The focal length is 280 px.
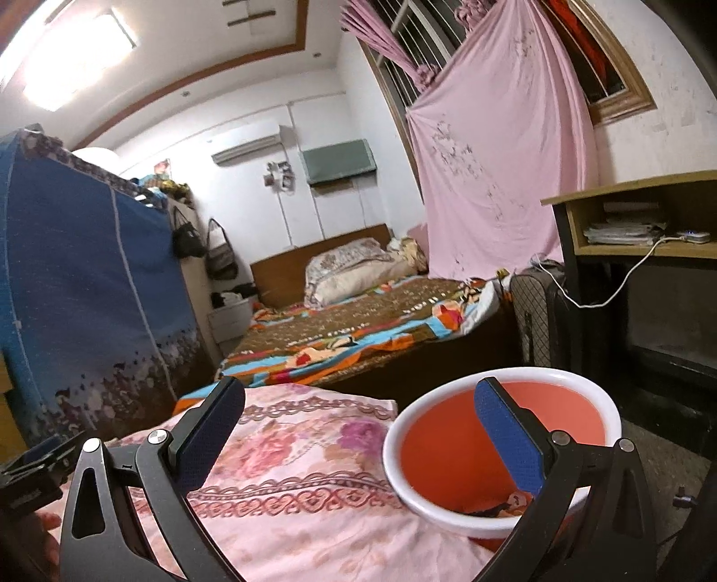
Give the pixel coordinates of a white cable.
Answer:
(618, 291)

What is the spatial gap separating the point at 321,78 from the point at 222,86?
120.4cm

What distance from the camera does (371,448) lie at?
266mm

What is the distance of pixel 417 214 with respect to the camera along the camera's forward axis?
7.028 ft

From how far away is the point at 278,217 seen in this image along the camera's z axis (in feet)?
8.715

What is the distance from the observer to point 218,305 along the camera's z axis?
2.351 m

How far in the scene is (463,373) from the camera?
31.41 inches

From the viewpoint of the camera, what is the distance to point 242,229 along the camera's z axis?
2606 millimetres

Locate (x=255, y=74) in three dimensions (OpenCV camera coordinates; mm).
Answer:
(-1159, -2623, 2254)

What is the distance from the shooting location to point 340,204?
2747 mm

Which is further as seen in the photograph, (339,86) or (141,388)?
(339,86)

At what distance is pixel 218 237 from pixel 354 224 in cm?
141.9

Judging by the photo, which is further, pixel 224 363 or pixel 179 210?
pixel 179 210

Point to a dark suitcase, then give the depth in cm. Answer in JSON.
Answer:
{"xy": [537, 323], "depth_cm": 71.0}

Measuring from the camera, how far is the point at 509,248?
117.6 centimetres

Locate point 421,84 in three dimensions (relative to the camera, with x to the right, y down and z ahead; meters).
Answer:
(0.424, -1.379, 1.343)

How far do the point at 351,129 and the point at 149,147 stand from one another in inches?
98.84

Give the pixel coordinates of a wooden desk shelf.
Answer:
(636, 223)

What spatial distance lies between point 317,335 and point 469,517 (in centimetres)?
114.8
